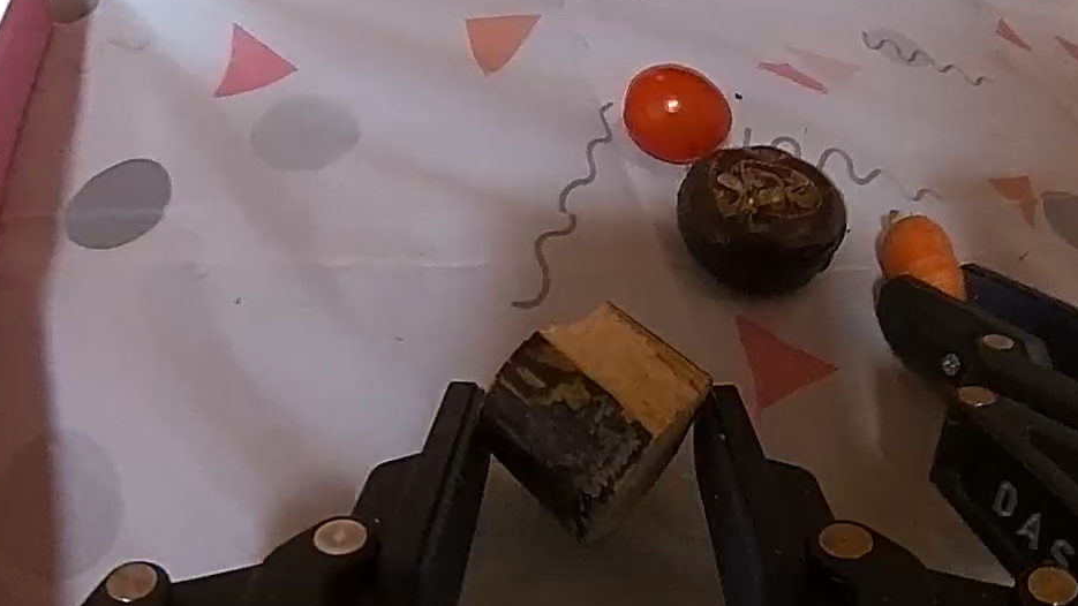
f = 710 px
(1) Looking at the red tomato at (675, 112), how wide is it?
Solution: 32 millimetres
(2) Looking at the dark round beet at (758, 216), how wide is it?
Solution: 40 millimetres
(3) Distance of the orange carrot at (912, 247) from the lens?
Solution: 173 millimetres
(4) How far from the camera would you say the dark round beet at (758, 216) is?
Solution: 160 millimetres
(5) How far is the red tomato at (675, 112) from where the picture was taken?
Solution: 193 millimetres
